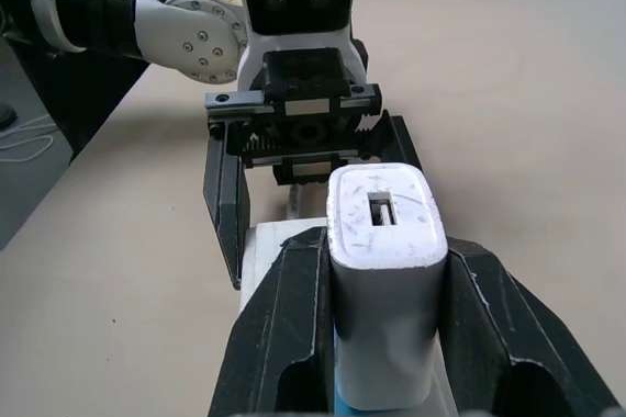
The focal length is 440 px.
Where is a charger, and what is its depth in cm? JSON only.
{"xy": [384, 260], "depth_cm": 7.7}
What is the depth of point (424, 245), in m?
0.080
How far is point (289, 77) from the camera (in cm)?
17.6
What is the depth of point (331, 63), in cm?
18.3
